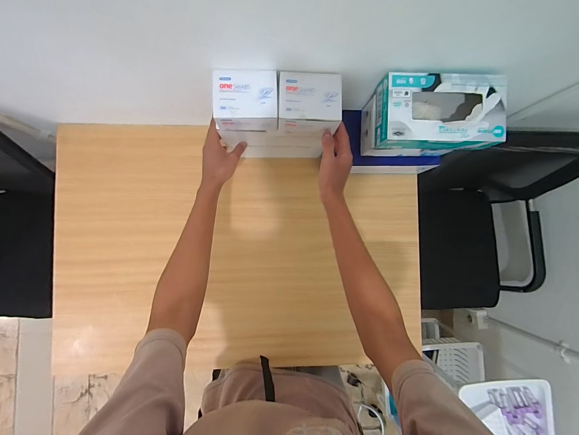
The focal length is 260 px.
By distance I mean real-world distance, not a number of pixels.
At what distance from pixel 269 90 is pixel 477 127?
13.47 inches

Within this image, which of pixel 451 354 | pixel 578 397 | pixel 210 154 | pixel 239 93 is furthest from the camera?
pixel 451 354

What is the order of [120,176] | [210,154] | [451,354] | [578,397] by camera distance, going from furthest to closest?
[451,354] > [578,397] > [120,176] > [210,154]

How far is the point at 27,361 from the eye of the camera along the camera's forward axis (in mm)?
1262

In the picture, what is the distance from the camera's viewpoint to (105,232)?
2.154ft

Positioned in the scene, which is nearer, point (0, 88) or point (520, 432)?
point (0, 88)

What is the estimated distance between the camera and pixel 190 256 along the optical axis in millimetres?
391

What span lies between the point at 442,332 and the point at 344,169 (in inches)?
47.30

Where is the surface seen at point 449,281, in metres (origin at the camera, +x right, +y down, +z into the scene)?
(0.711, 0.286, 1.159)

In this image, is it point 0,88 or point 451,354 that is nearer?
point 0,88

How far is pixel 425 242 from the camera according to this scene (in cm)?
126.4

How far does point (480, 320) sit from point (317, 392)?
2.814 ft

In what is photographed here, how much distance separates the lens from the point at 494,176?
0.918 metres

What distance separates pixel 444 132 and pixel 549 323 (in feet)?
2.739

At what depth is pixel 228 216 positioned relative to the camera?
629mm

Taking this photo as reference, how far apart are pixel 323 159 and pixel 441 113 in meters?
0.241

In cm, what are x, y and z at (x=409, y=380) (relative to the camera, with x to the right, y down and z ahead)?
(13.5, 18.3, 29.2)

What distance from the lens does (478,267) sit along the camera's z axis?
1.025 meters

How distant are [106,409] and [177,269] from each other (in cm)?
17.3

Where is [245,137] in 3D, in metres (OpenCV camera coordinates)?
(-0.090, -0.166, 0.540)

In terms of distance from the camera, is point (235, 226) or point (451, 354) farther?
point (451, 354)

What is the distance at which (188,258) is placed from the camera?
0.388 m

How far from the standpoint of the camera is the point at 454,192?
110.4 centimetres
